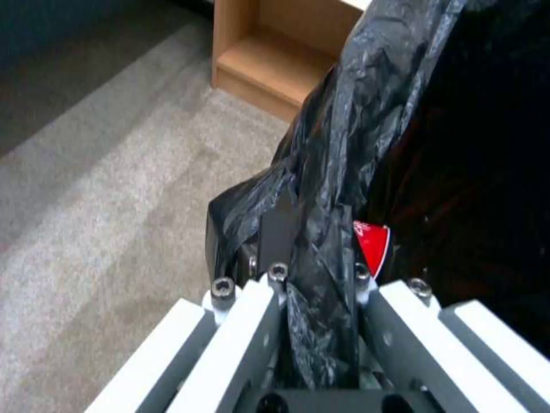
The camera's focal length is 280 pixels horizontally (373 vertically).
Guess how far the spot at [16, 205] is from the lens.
50.1 centimetres.

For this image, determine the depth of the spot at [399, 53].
12.3 centimetres.

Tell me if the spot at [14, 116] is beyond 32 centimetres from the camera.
Yes.

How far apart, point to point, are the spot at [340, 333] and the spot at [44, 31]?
75.6 centimetres.

